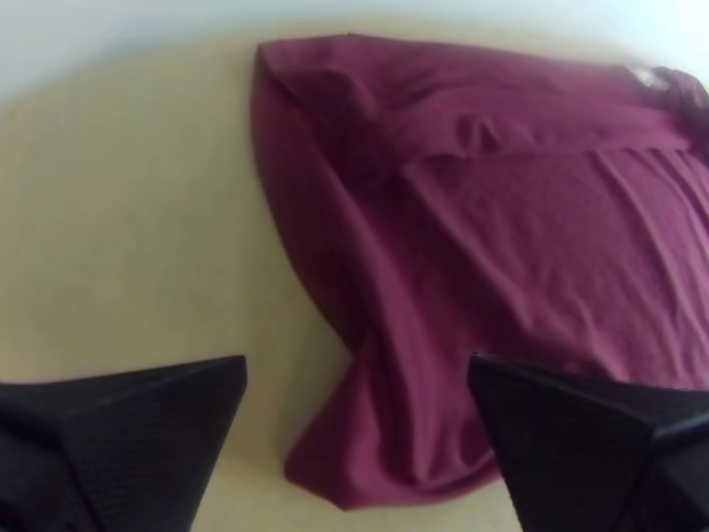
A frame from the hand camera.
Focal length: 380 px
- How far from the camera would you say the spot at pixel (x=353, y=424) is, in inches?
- 5.8 in
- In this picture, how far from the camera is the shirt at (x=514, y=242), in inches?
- 8.3 in
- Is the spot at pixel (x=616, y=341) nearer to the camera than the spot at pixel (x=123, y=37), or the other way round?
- the spot at pixel (x=616, y=341)
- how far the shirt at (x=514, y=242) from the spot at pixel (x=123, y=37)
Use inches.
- 18.5 in
